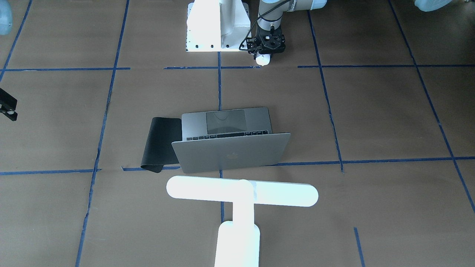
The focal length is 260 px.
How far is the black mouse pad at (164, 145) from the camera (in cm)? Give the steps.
Endpoints: (157, 173), (171, 117)
True span: about 19.9 cm
Span in the image = sqrt((171 - 157)^2 + (173 - 117)^2) = 58 px
Depth = focal length * true span / span in the image = 260 * 19.9 / 58 = 89.2 cm
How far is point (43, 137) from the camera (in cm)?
84.7
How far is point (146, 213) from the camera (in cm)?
76.6
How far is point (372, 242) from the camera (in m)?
0.76
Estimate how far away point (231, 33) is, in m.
1.04
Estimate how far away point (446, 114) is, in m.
0.96
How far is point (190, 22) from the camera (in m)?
1.04
